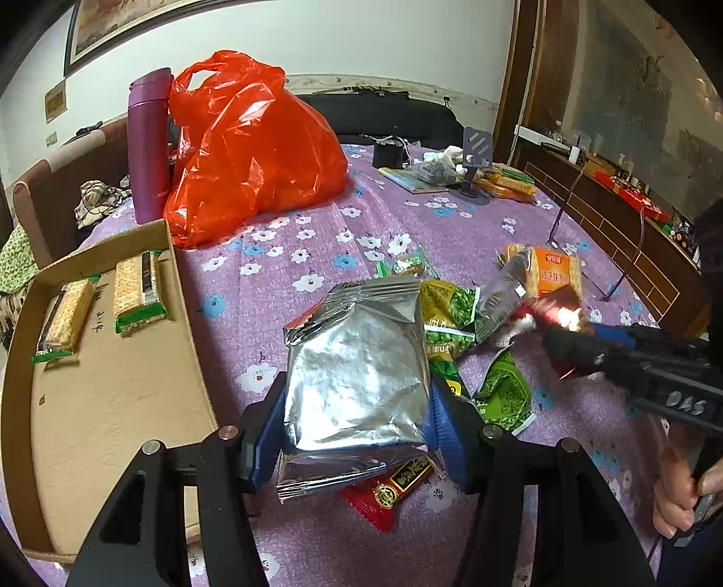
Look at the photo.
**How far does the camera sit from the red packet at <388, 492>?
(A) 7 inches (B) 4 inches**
(B) 4 inches

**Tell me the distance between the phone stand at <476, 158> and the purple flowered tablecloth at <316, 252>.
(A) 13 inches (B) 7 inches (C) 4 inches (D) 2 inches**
(A) 13 inches

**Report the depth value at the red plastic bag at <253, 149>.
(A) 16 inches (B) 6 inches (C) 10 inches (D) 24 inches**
(C) 10 inches

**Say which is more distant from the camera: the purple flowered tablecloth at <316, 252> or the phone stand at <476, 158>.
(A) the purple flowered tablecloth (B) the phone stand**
(B) the phone stand

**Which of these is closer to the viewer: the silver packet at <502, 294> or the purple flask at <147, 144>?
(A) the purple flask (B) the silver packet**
(B) the silver packet

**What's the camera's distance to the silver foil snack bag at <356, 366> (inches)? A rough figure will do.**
4 inches

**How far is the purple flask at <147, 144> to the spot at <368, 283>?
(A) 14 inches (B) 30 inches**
(A) 14 inches

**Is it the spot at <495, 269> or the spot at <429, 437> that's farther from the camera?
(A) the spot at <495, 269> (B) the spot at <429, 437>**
(A) the spot at <495, 269>

